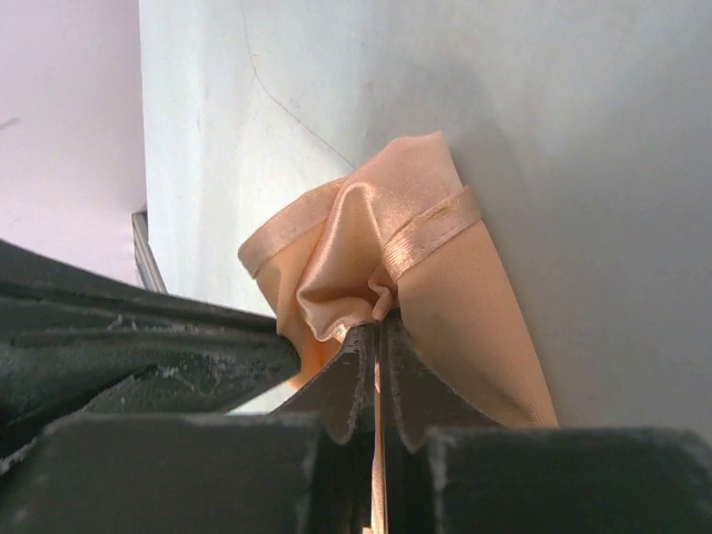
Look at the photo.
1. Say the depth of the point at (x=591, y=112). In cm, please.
9.0
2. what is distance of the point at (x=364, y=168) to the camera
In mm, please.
121
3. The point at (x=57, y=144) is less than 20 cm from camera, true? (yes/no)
No
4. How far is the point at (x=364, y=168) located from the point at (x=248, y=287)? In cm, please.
18.0
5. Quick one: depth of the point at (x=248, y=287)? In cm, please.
28.5
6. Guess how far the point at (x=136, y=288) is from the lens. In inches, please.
4.9
